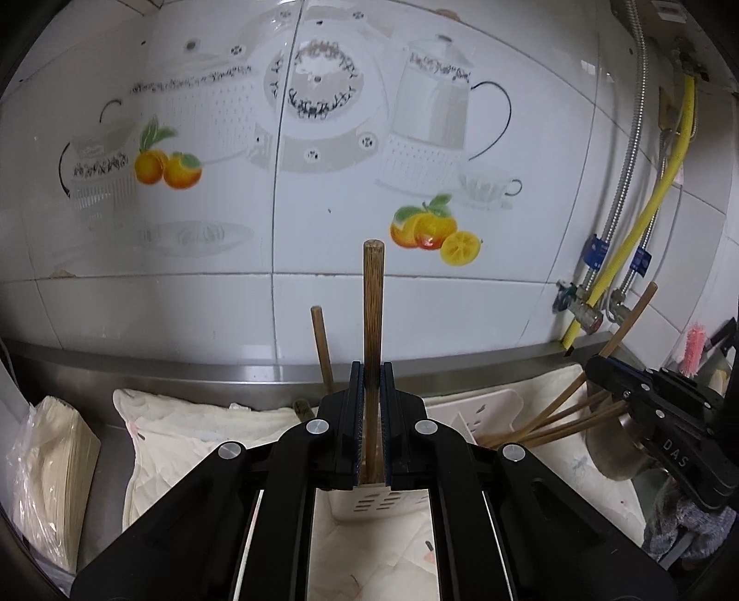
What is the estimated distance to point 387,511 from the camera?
23.2cm

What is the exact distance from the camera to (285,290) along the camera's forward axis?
25.0cm

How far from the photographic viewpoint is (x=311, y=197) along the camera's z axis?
0.211 m

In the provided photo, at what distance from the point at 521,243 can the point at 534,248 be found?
2.5 cm

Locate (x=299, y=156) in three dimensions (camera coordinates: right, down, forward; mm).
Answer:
(-55, -107, 191)

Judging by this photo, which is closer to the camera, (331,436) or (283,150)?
(331,436)

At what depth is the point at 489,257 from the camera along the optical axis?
11.20 inches

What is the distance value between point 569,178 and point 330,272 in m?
0.291

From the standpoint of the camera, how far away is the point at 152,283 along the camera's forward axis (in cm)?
20.9

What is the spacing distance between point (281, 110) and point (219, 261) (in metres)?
0.134

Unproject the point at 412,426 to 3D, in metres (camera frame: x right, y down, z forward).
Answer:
(0.012, 0.039, 0.081)

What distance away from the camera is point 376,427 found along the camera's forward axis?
0.127 metres

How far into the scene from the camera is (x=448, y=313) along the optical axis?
31.3 cm

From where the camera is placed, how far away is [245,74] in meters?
0.143

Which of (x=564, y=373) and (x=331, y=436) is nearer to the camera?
(x=331, y=436)

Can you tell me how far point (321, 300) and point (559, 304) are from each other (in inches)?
13.02

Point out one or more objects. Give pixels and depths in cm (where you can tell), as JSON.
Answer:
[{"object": "white quilted cloth", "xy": [193, 430], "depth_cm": 24.8}, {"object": "white slotted holder", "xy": [383, 502], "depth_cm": 20.6}, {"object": "upright brown chopstick", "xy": [372, 301]}]

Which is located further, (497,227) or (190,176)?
(497,227)
